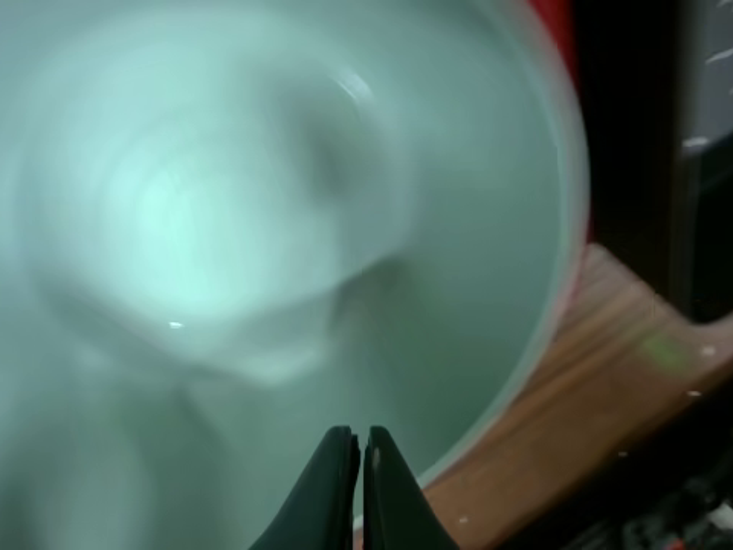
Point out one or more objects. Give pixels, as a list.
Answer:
- mint-green bowl (257, 229)

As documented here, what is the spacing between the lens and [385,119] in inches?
5.32

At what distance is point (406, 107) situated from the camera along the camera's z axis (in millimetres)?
132

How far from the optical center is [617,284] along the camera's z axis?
19.8 centimetres

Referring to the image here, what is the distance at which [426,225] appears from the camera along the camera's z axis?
0.15 meters

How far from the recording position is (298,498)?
0.216ft

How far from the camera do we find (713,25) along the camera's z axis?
15.5 centimetres

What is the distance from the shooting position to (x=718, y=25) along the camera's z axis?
156 millimetres

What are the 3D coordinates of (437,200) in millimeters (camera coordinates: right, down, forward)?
(21, -22, 145)

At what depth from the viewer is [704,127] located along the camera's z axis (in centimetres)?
17.4
